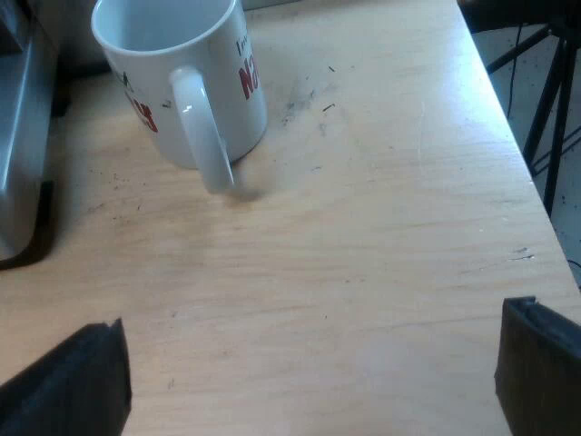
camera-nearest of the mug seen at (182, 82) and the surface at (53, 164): The mug seen at (182, 82).
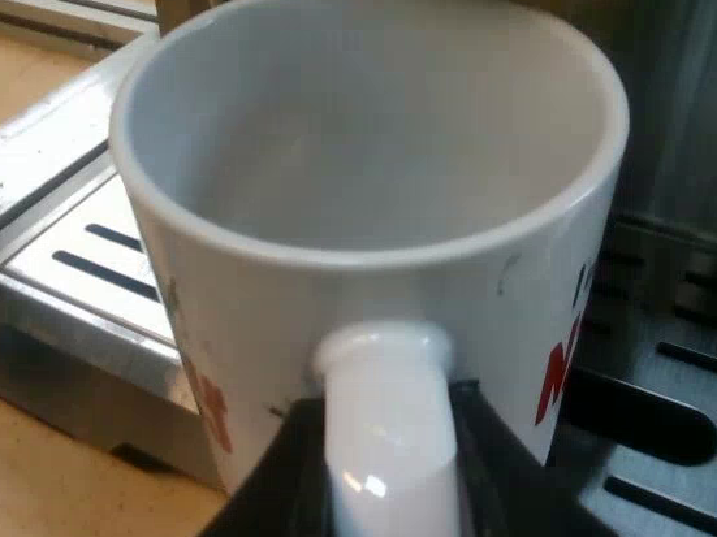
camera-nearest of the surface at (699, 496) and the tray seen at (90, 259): The surface at (699, 496).
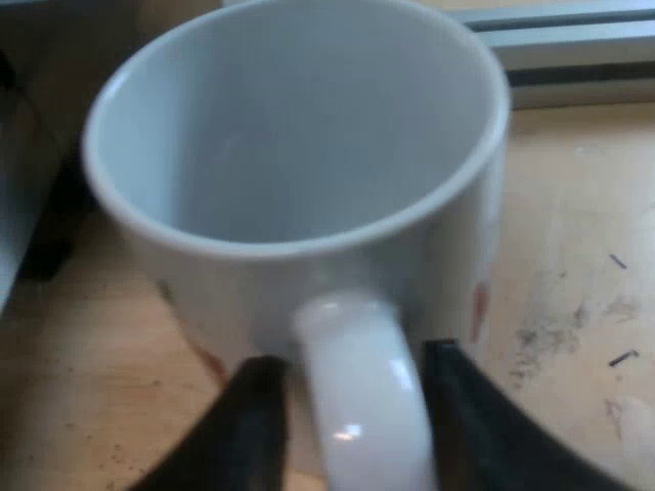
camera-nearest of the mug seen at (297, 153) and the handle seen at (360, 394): The handle.
